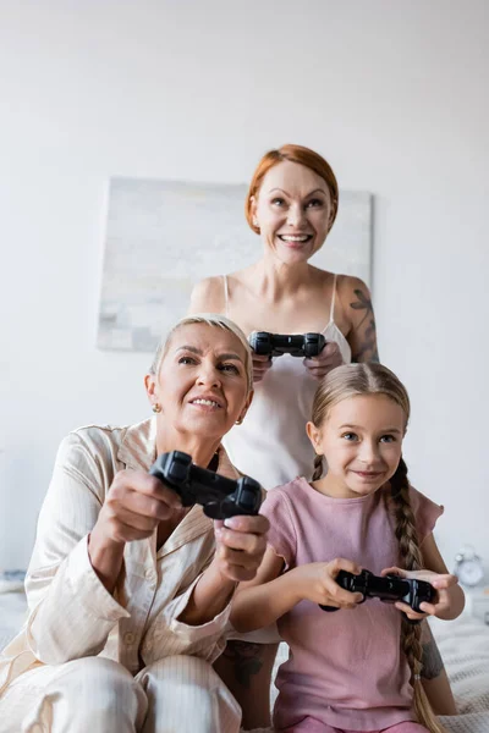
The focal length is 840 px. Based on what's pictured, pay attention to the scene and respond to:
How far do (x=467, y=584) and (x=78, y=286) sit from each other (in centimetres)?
201

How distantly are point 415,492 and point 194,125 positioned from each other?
2.60 metres

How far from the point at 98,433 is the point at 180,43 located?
2.90 m

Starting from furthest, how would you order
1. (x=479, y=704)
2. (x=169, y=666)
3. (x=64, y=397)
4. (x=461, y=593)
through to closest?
(x=64, y=397) → (x=479, y=704) → (x=461, y=593) → (x=169, y=666)

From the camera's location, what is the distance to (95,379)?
3516 mm

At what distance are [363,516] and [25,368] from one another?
236cm

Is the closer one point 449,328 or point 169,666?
point 169,666

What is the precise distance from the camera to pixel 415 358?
3.65 metres

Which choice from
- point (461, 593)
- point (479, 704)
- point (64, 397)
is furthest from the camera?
point (64, 397)

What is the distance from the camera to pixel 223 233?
365cm

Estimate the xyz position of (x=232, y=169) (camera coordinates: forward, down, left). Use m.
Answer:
(3.71, -0.88, 0.05)

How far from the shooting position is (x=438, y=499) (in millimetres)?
3576

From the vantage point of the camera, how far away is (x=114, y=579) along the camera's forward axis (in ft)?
3.54

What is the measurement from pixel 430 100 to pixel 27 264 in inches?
77.2

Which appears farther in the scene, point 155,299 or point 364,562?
point 155,299

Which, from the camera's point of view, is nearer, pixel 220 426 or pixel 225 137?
pixel 220 426

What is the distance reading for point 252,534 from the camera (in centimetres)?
103

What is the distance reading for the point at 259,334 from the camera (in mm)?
1668

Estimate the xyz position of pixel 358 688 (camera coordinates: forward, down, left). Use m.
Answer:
(1.31, 0.50, -0.18)

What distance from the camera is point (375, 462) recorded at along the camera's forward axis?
4.50ft

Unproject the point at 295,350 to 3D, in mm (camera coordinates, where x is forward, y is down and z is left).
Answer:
(1704, -34, -103)

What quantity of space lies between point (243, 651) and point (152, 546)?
427mm

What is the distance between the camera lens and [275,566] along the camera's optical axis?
141cm
